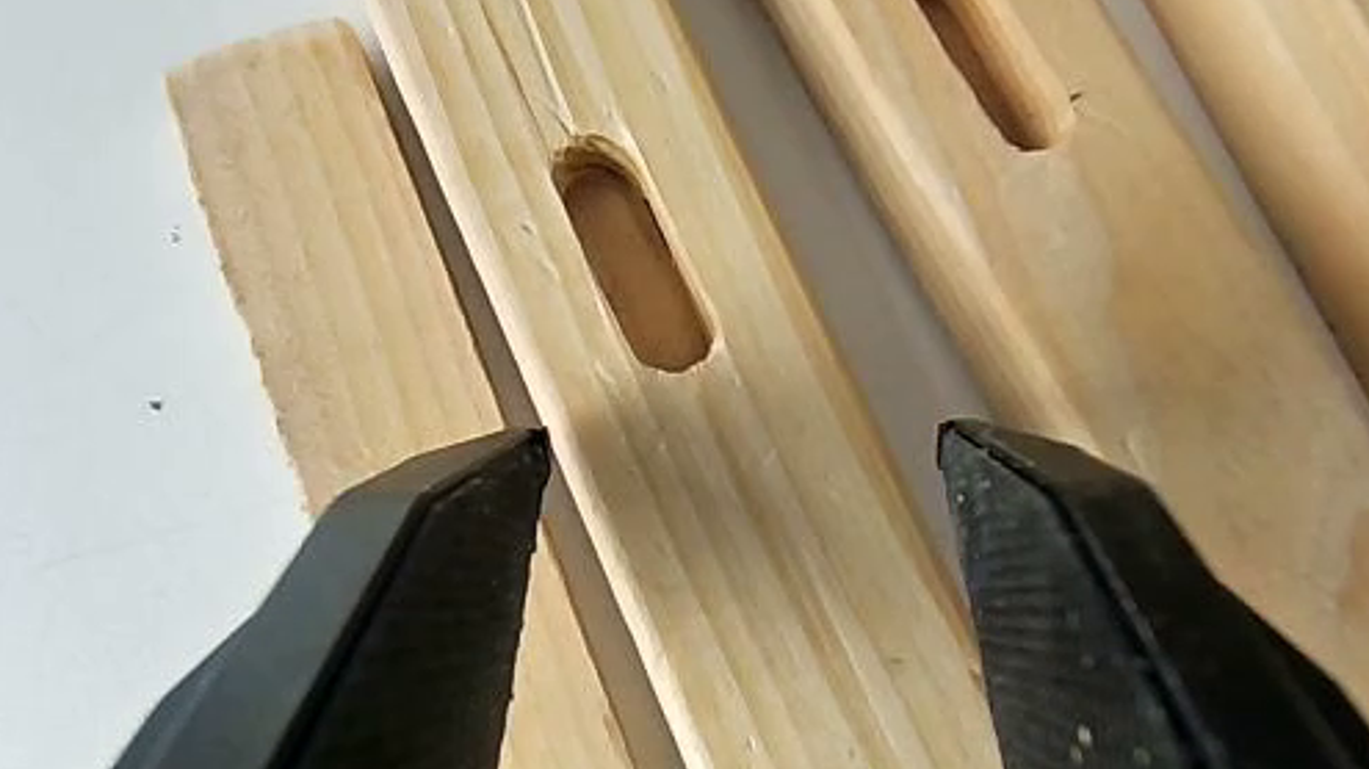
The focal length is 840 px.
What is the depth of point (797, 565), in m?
0.100
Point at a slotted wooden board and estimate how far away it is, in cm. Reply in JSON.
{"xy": [1113, 302], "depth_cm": 10.8}
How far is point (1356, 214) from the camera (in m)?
0.120
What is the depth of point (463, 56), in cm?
10.9
